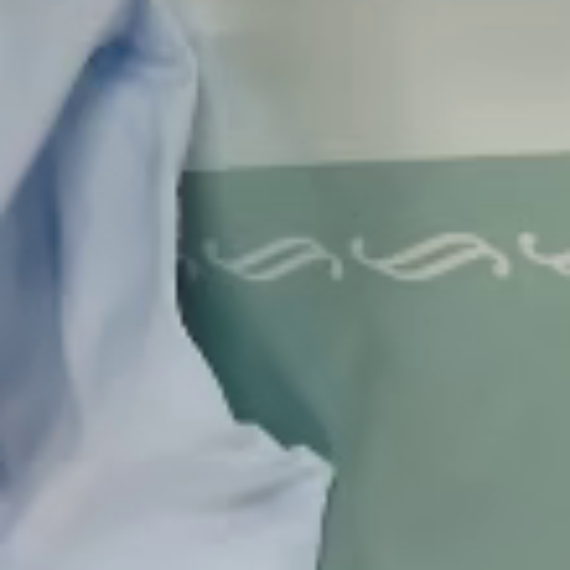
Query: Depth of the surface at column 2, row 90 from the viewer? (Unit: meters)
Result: 0.275 meters
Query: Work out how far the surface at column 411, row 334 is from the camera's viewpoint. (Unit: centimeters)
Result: 25.1 centimeters
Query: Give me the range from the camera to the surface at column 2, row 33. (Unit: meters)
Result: 0.275 meters
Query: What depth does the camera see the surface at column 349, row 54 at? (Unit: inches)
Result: 9.6 inches
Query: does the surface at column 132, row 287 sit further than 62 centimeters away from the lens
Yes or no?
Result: no
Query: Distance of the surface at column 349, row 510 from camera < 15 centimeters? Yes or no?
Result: no
